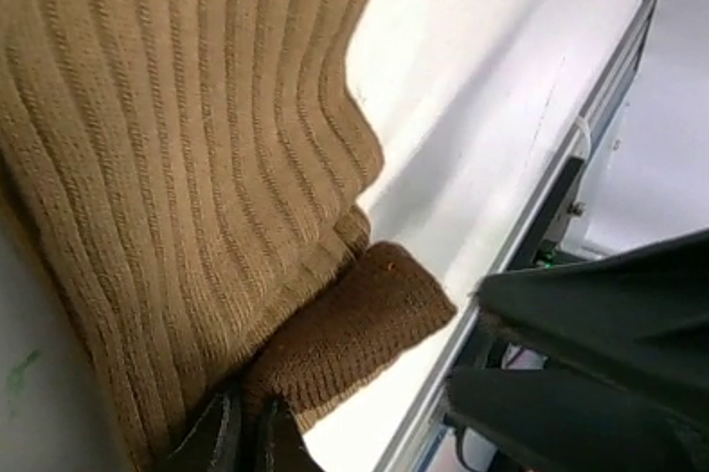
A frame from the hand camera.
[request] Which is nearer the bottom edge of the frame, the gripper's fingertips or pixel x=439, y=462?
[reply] pixel x=439, y=462
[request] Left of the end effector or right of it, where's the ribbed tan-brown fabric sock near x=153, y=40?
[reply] left
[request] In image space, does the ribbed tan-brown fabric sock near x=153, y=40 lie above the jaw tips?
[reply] yes
